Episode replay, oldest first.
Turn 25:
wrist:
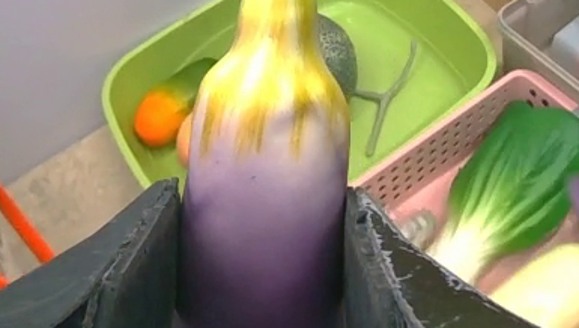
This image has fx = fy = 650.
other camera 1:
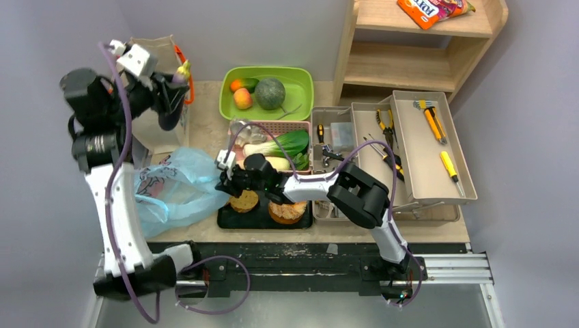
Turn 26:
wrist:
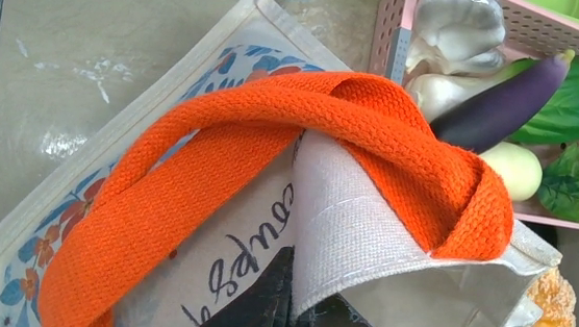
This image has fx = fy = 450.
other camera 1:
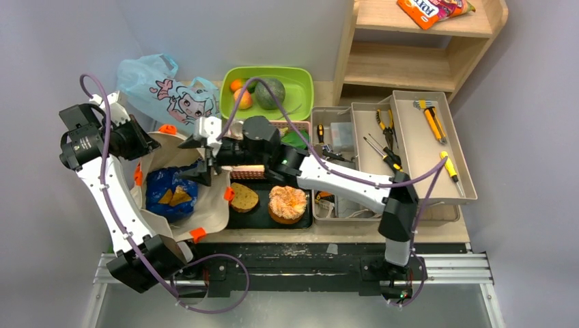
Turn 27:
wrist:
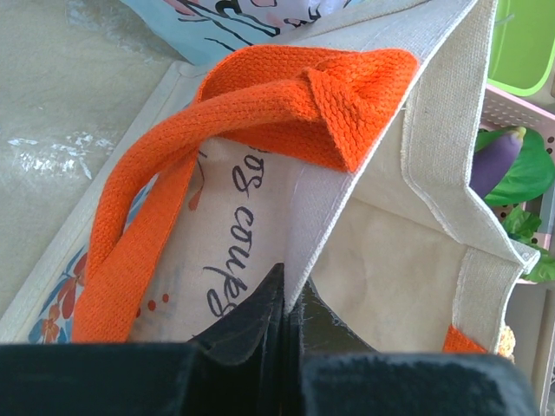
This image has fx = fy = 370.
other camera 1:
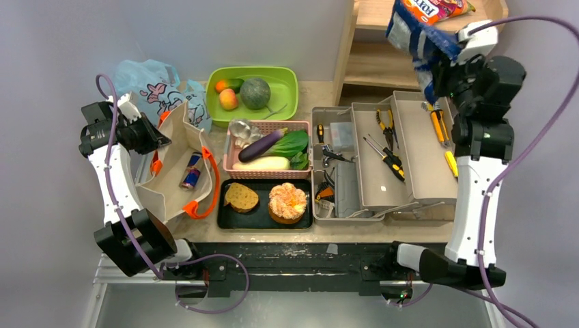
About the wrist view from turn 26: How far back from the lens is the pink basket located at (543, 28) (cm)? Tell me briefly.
I'd say 45.0 cm.

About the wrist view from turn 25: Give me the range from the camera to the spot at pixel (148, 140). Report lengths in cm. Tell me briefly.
67.4 cm from the camera.

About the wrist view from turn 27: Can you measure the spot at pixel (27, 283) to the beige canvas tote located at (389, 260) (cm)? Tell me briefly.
approx 27.5 cm

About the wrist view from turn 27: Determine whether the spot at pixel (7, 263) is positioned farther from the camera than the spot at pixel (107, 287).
yes

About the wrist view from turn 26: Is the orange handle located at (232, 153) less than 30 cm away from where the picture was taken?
yes

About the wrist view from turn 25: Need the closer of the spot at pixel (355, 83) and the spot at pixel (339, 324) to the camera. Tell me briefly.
Should be the spot at pixel (339, 324).

